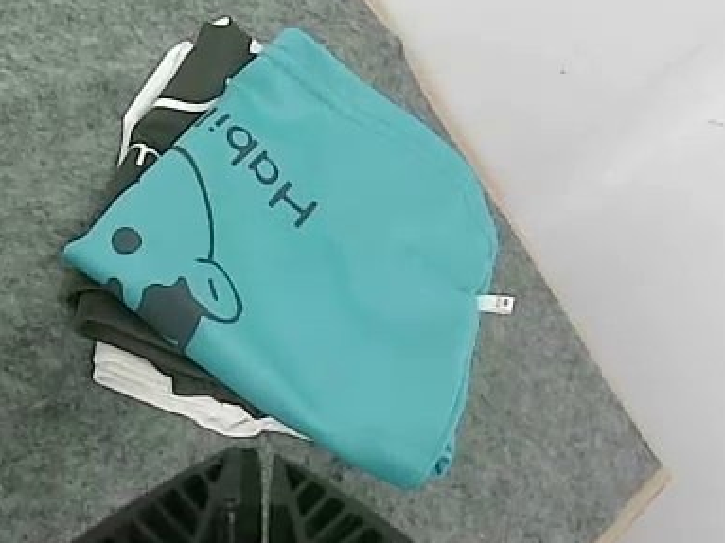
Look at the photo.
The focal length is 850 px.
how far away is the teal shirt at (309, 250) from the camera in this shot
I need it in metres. 0.322 m
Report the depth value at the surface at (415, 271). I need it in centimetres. 34.0 cm
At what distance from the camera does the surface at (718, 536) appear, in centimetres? 54.2 cm
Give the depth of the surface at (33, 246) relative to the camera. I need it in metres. 0.314 m
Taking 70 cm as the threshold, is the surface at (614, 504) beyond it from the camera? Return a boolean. false
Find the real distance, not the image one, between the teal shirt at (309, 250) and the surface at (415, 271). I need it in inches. 1.8 in
